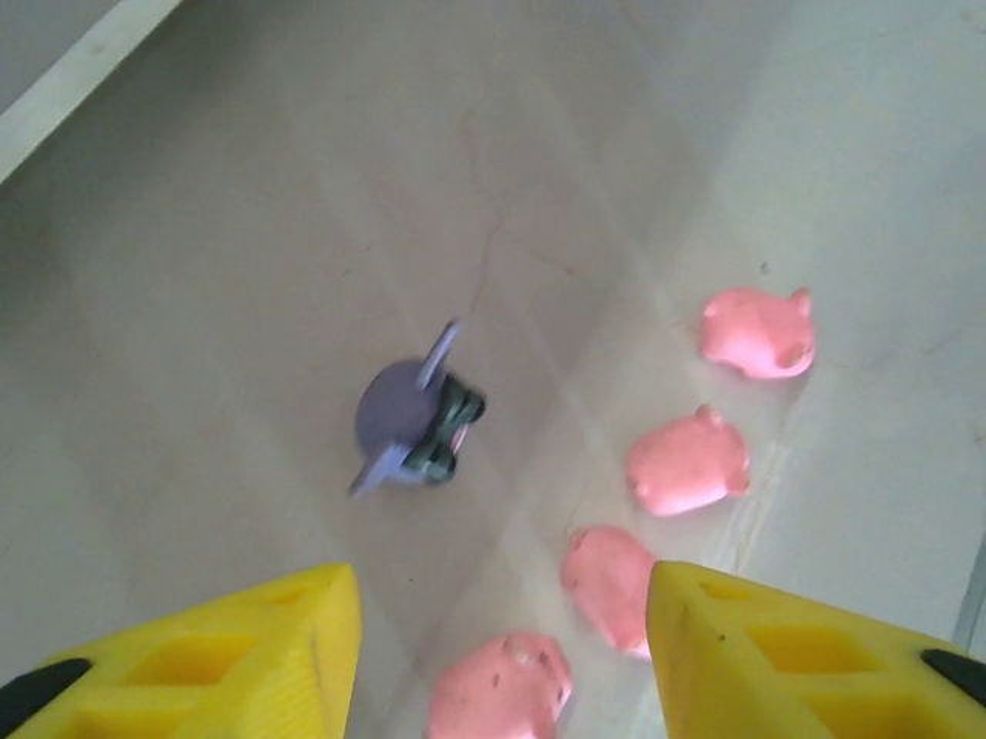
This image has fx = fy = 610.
The left/right gap between the gripper fingers and the purple toy measures 1 inch left.
The depth of the purple toy is 7 inches.
